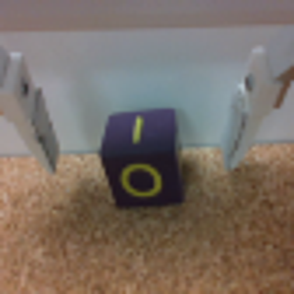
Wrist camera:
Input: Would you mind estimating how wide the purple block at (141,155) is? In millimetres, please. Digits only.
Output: 33
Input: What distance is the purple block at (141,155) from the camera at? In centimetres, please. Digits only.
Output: 16
